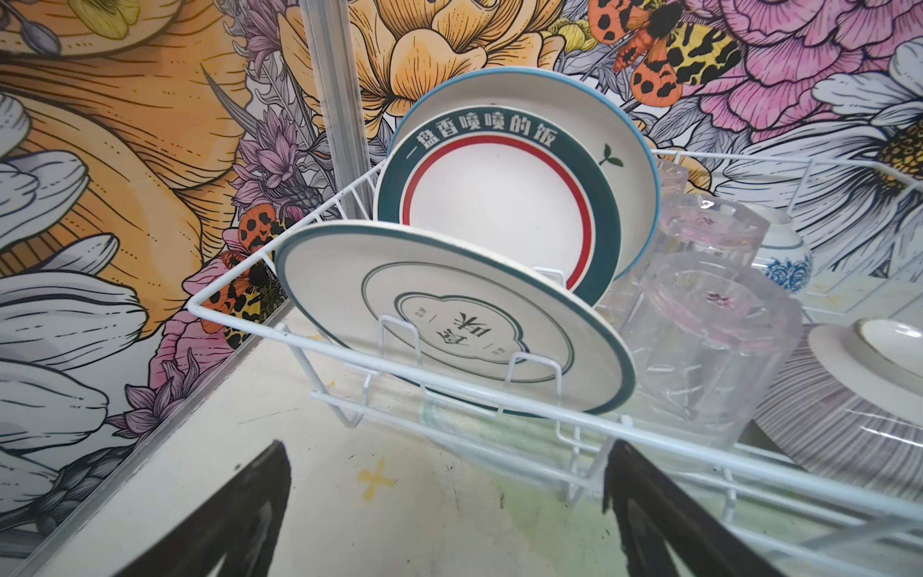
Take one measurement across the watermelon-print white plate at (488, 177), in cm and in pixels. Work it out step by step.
Physical span: about 15.4 cm
Edge pixels: (399, 144), (620, 232)
Span in pixels = sqrt((620 - 399)^2 + (232 - 144)^2) = 238 px
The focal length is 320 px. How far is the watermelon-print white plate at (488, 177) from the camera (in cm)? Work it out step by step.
Depth = focal length * physical span / span in pixels = 320 * 15.4 / 238 = 20.7 cm
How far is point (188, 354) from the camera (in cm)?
29.4
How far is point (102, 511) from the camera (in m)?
0.192
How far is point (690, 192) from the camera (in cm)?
38.4
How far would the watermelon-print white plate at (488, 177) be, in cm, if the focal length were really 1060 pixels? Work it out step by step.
Depth = focal length * physical span / span in pixels = 1060 * 15.4 / 238 = 68.6 cm
